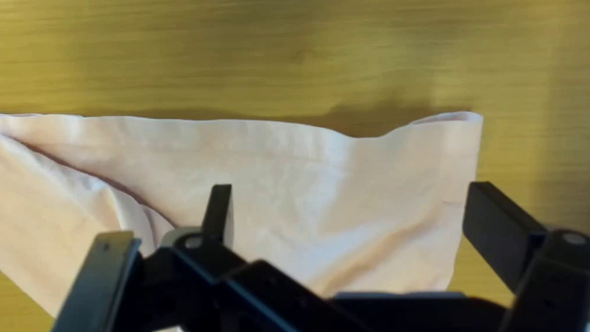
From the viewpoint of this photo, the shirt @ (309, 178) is 0.24 m away.
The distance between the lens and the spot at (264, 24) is 0.22 m.
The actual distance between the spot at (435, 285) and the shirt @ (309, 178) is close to 0.10 m.
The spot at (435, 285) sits 0.26 m from the camera.
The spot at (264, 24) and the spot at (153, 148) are 0.09 m apart.
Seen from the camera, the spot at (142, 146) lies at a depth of 0.24 m.
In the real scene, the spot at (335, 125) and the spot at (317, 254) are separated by 0.08 m, point to point.
